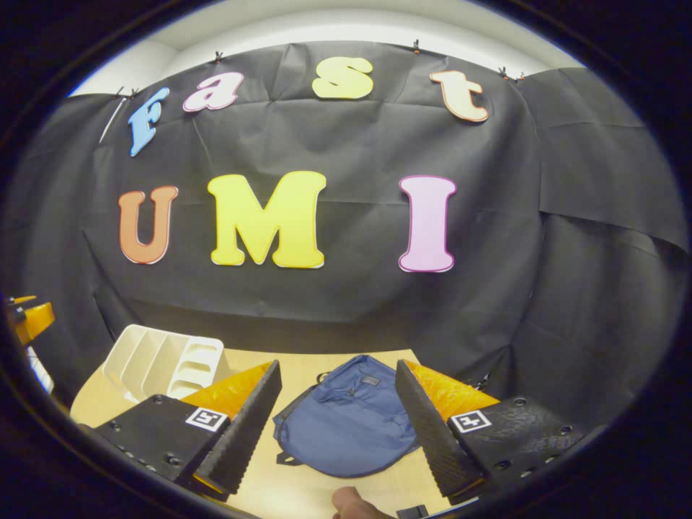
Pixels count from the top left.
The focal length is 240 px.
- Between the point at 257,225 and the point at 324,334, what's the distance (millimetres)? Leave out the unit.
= 421
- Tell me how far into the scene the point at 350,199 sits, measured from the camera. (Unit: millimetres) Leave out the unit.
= 610
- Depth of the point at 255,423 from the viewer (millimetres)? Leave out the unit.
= 79
